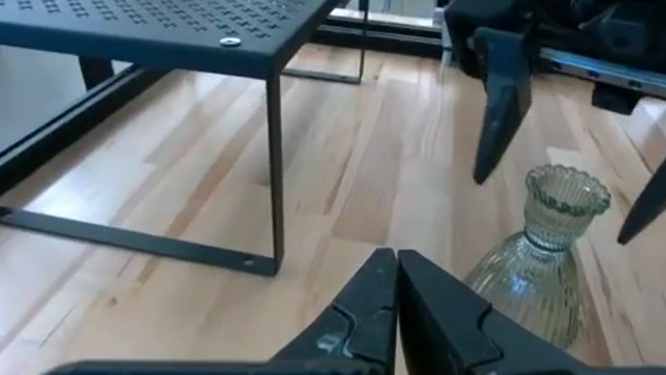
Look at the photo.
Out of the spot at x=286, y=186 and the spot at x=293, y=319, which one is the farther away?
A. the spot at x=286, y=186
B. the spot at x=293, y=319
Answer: A. the spot at x=286, y=186
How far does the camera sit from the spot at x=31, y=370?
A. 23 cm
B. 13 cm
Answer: A. 23 cm
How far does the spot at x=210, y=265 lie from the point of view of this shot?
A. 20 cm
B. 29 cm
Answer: B. 29 cm
